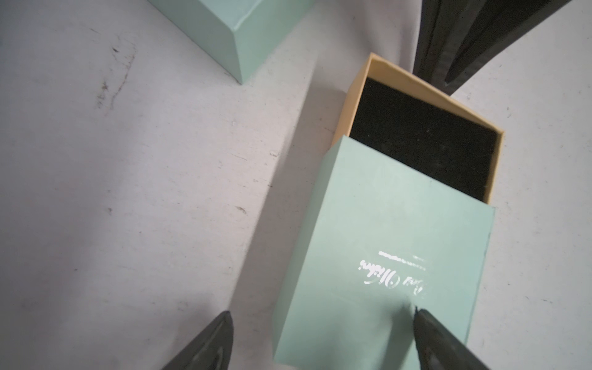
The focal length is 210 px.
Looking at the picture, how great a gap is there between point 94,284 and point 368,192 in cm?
12.9

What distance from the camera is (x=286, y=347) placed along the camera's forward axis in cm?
8.6

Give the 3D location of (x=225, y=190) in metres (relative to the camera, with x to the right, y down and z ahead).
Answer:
(-0.041, 0.000, 0.106)

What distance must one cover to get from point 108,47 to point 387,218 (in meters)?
0.149

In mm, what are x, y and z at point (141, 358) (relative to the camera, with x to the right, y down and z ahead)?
(-76, 73, 95)

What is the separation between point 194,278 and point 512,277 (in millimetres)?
217

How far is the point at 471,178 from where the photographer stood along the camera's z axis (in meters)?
0.117

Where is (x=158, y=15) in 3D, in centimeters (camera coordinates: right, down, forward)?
(-7.1, -7.9, 10.0)

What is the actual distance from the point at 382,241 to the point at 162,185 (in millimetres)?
107

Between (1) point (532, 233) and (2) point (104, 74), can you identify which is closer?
(2) point (104, 74)

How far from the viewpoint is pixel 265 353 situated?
0.356ft

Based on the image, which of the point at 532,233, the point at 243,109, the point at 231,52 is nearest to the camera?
the point at 231,52

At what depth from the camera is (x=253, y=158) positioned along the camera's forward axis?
0.110m

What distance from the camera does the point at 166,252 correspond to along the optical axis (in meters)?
0.099

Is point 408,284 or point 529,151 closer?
point 408,284

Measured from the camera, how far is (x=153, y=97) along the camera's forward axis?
0.099m

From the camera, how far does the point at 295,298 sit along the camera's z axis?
8.7 cm

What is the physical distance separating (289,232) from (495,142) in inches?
5.13

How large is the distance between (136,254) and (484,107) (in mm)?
231

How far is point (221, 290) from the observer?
105 millimetres

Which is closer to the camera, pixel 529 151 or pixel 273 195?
pixel 273 195

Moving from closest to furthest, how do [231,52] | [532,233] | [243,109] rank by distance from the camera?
[231,52]
[243,109]
[532,233]

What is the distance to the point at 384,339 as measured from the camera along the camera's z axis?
9.3 centimetres
